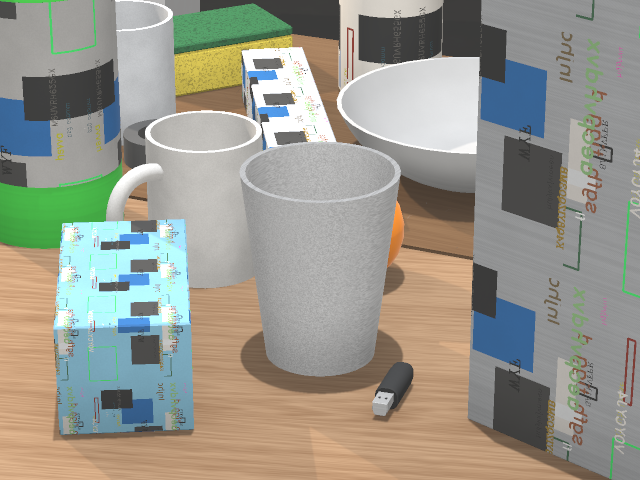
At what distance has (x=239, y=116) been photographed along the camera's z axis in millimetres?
1210

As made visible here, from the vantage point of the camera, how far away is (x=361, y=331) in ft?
3.571

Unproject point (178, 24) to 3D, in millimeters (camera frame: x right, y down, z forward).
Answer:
(-104, -158, 1506)

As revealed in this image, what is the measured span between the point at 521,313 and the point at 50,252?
35.3 cm

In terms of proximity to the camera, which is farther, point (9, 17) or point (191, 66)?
point (191, 66)

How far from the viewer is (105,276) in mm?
1064

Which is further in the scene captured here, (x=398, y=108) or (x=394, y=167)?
(x=398, y=108)

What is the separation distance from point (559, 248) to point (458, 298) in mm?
212

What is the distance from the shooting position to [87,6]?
1.193 metres

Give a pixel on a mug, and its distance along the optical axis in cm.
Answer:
(198, 189), 116.7 cm

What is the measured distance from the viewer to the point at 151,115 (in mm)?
1389

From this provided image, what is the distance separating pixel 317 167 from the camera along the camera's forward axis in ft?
3.662

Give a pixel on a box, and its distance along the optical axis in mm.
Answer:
(123,328), 1013 mm

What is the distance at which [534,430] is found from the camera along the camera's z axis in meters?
1.020

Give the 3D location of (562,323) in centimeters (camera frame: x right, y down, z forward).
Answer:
(11.6, 4.0, 98.6)

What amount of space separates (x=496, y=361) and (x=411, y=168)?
28.2 centimetres

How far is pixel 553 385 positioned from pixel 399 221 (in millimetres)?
208

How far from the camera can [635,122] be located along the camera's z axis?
36.18 inches

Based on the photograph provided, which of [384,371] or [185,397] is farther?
[384,371]
